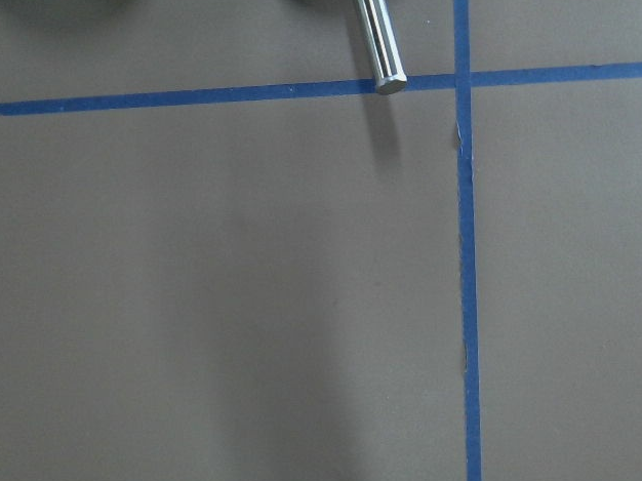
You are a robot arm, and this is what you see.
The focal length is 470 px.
Where along the depth axis is the surface at <114, 226>, counting from the camera in cm? Digits only.
Answer:
34.9
How far away does the surface at <163, 186> sit from the point where this was shot in cm? Digits only.
Answer:
34.5
Distance, the surface at <536, 401> to the surface at <399, 160> in cm? Digits only.
Answer:
19.3
Measure the surface at <114, 226> to the surface at <416, 415>, straight line. In cm, please. Digits only.
Answer:
25.8
So how far away from us is the surface at <399, 160> in this picture in cm? Digits only.
Answer:
33.0
Checking: how far is the surface at <88, 411> from my camera right now in cm? Digits only.
Answer:
35.6
